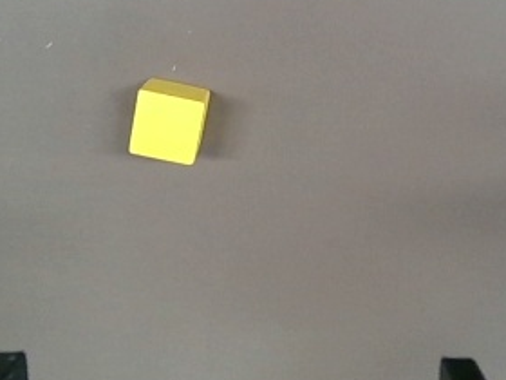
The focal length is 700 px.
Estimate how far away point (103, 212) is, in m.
0.58
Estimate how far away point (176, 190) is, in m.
0.58
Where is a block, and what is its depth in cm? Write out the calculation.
Location: (172, 123)
Edge pixels: (162, 159), (178, 81)
Size in pixels = √((178 - 162)² + (159 - 81)²) = 80 px
Physical size ≈ 6.1 cm
Distance from the camera = focal length × physical size / size in pixels = 700 × 6.1 / 80 = 53.4 cm
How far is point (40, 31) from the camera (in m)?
0.55
